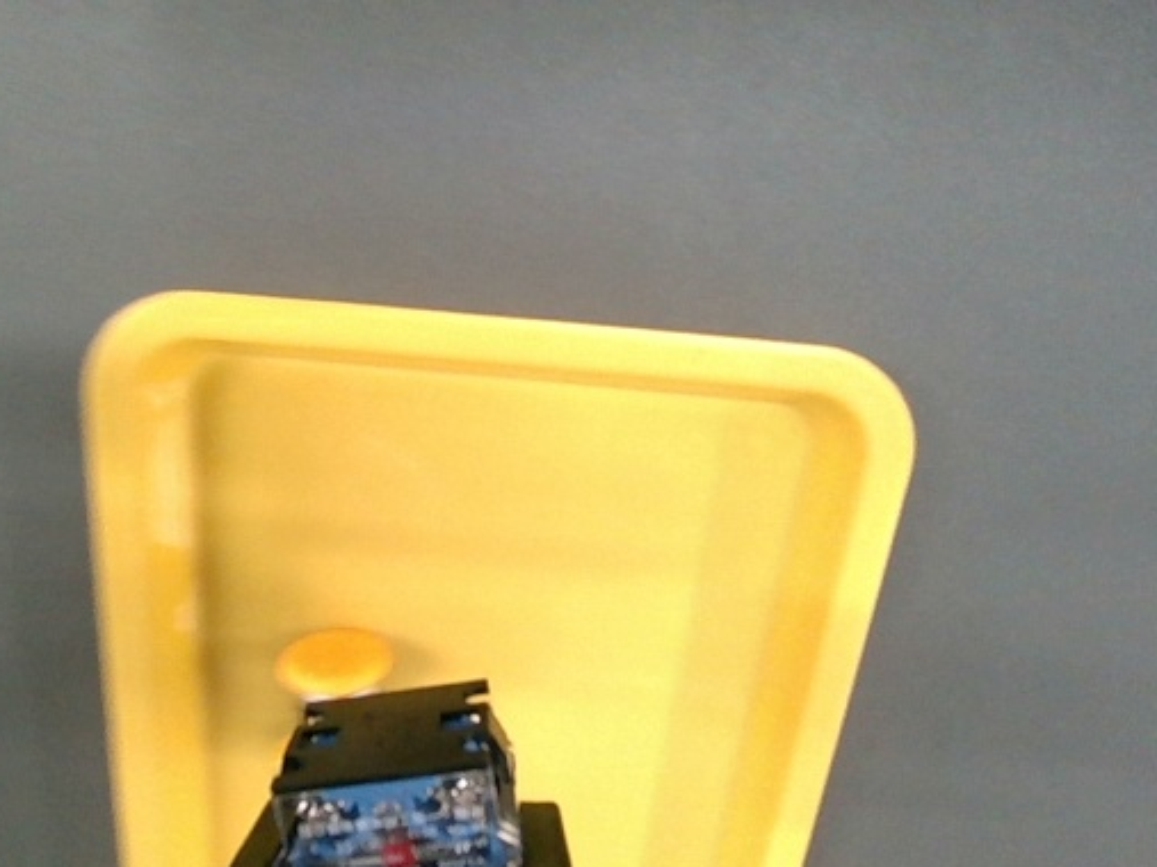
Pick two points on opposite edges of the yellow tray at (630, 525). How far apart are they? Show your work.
Physical size ≈ 26.6 cm
Edge pixels: (99, 593), (861, 650)
Size in the image = √((861 - 99)² + (650 - 593)²) = 764 px
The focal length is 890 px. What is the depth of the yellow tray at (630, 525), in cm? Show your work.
Distance = focal length · physical size / size in the image = 890 · 26.6 / 764 = 31.0 cm
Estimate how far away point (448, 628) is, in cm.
34.1
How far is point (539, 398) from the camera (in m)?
0.307
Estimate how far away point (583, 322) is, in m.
0.299
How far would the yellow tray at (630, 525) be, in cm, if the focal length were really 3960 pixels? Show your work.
Distance = focal length · physical size / size in the image = 3960 · 26.6 / 764 = 137.9 cm
